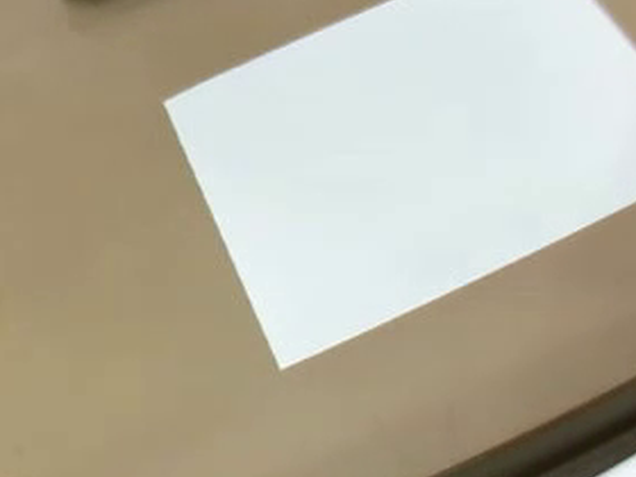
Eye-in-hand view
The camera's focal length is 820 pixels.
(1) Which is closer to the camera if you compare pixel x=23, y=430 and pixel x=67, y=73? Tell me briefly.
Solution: Looks like pixel x=23, y=430.
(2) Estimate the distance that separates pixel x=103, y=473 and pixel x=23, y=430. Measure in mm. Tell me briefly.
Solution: Close to 59 mm.
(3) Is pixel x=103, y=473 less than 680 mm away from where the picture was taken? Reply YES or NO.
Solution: YES
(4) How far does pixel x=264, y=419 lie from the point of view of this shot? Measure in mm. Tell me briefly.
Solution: The depth is 431 mm.
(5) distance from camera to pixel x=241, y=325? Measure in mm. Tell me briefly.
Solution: 458 mm, roughly.
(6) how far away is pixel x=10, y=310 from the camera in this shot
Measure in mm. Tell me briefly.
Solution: Estimated at 485 mm.
